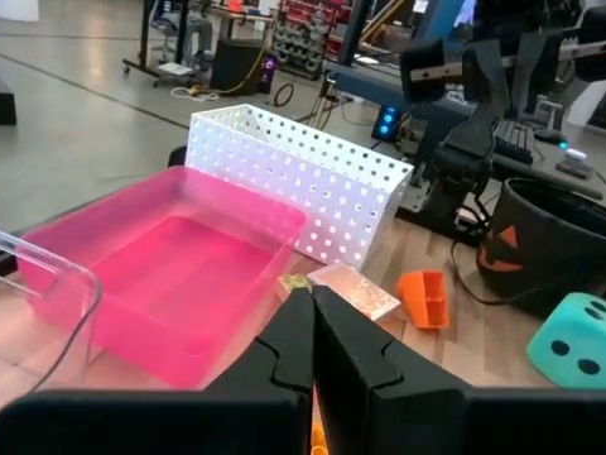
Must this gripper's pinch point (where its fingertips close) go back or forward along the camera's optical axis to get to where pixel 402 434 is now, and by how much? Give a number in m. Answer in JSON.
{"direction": "back", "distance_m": 0.060}

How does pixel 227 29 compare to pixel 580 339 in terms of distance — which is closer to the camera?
pixel 580 339

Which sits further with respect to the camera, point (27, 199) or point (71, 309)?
point (27, 199)

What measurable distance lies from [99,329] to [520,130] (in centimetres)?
140.8

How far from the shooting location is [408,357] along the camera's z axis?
69 mm

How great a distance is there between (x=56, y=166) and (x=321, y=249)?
2.51m

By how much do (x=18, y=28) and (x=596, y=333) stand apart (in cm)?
637.0

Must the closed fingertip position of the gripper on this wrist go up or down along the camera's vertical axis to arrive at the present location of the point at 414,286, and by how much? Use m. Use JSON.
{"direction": "down", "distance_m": 0.047}

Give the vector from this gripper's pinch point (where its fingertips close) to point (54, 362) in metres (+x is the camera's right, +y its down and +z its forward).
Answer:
(-0.197, 0.086, 0.195)

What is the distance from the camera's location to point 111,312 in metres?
0.29

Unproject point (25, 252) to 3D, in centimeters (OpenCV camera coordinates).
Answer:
(-18.8, 1.7, 26.3)

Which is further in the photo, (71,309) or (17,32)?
(17,32)

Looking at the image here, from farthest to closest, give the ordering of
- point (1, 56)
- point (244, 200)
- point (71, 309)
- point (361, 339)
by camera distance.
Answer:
1. point (1, 56)
2. point (244, 200)
3. point (71, 309)
4. point (361, 339)

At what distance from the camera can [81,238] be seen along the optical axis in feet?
1.27

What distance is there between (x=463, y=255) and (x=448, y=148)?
6.70 inches

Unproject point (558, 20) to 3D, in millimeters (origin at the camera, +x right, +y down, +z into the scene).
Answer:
(216, -175, 363)

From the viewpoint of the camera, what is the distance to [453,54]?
1.297ft

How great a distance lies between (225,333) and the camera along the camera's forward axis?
0.33m

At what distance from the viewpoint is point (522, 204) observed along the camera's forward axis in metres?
0.52

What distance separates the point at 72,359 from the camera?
0.30 m

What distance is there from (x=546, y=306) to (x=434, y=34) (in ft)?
2.32

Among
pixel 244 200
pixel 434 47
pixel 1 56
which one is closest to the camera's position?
pixel 434 47

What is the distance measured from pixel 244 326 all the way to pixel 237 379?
1.142ft

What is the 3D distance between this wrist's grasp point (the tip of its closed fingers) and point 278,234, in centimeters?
40.3

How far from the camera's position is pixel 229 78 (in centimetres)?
454.3

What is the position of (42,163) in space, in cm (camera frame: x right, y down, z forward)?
(-162.8, -39.8, 242.8)

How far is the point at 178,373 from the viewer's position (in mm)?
305
